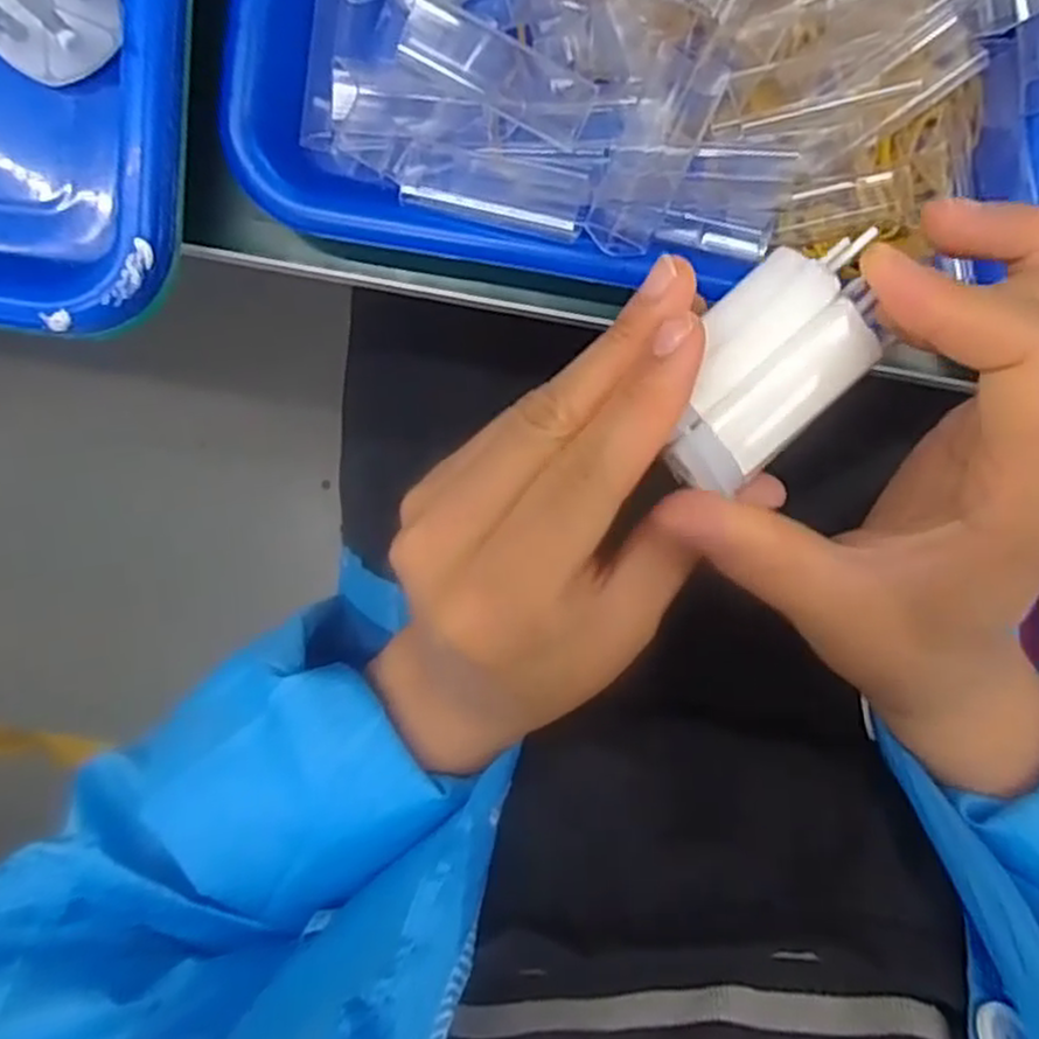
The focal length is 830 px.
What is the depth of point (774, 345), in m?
0.192
